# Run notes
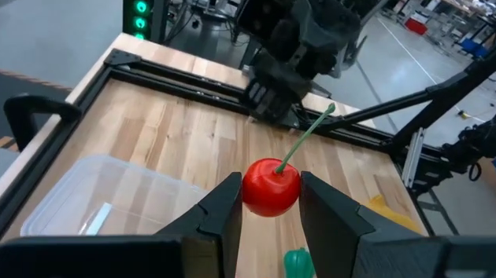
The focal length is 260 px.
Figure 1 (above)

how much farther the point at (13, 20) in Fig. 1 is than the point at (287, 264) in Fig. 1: 1480 mm.
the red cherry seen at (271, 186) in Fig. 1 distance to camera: 94 mm.
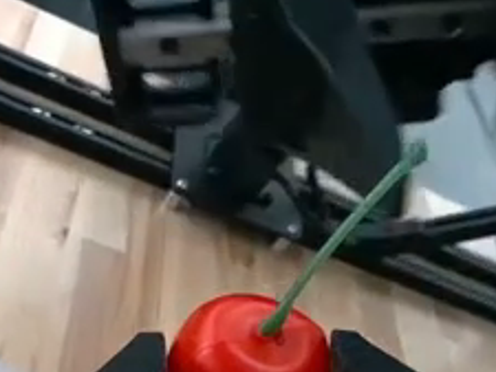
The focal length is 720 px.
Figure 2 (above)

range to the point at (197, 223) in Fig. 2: 602 mm.
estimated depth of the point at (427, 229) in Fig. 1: 553 mm.
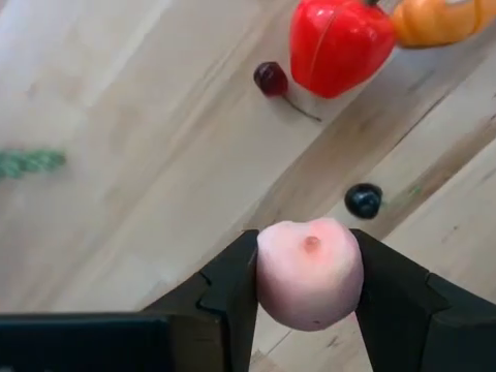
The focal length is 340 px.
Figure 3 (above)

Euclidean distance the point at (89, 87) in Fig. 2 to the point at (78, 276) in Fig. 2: 199 mm.
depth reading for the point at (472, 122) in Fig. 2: 3430 mm.
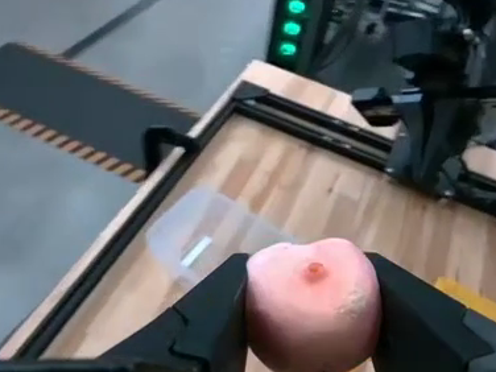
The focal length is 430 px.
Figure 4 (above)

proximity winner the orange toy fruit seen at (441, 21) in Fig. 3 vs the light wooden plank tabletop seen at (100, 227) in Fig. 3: The orange toy fruit.
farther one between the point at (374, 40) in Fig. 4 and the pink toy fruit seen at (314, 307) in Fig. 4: The point at (374, 40) in Fig. 4.
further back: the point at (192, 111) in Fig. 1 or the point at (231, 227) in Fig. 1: The point at (192, 111) in Fig. 1.
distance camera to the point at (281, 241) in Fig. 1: 414 mm.
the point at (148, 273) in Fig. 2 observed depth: 530 mm.
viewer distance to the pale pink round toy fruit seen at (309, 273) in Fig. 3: 85 mm.
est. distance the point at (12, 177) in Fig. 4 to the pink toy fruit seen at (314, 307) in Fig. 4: 1939 mm.
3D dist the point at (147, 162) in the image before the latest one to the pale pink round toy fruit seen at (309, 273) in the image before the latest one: 195 mm.
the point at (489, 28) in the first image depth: 4662 mm.
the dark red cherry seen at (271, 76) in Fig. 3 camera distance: 213 mm.
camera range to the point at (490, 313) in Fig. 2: 727 mm.
